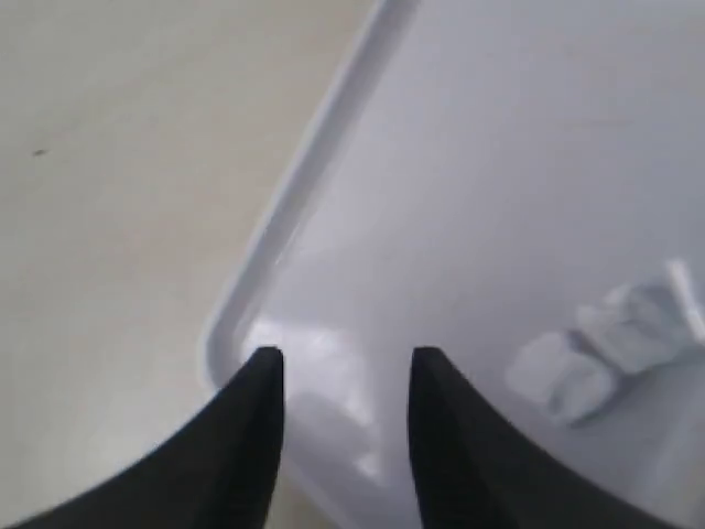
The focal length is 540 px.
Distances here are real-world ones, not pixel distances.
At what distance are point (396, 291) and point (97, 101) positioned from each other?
255mm

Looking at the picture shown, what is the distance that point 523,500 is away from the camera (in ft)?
0.214

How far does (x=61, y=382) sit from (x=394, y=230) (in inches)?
8.99

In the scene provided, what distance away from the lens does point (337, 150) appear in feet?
0.843

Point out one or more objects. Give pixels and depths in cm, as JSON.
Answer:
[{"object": "tray", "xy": [288, 220], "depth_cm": 26.0}]

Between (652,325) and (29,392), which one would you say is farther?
(29,392)

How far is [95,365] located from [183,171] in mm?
122

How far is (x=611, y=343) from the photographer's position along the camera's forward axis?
18.6 cm

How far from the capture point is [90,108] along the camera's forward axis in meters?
0.364

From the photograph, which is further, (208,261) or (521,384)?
(208,261)

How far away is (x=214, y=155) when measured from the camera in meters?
0.300

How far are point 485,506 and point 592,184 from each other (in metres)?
0.161

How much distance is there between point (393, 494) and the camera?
21.3cm

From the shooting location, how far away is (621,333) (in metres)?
0.185

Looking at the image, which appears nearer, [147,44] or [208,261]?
[208,261]

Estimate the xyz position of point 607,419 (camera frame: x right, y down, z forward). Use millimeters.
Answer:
(86, 59, 183)

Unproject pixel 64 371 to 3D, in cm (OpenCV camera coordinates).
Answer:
(-17.0, 7.7, 32.5)

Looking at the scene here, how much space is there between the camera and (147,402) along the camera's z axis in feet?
0.945
